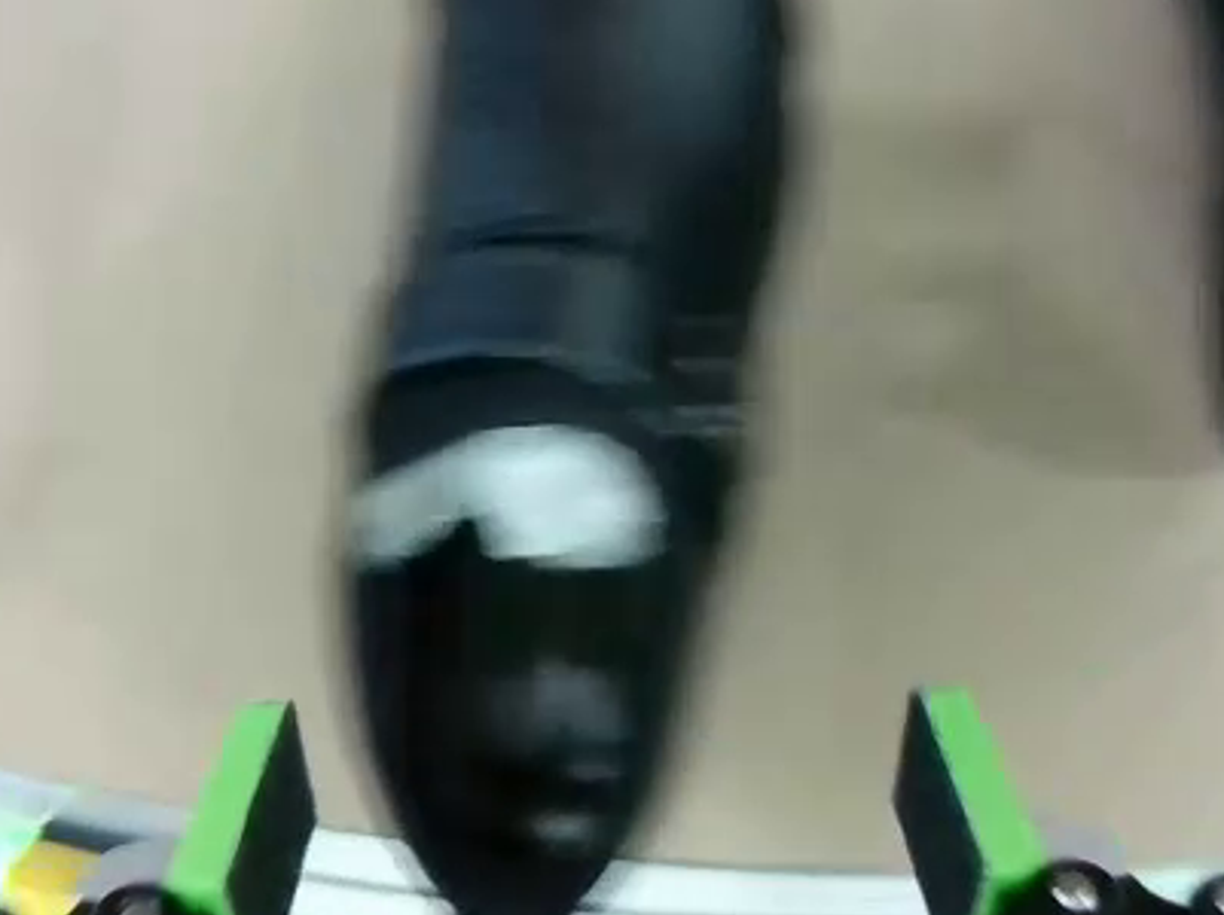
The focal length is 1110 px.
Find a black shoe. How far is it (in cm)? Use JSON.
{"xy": [550, 465], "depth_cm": 18.0}
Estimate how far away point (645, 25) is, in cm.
20.6
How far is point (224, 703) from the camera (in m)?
0.30
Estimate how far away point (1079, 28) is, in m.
0.24
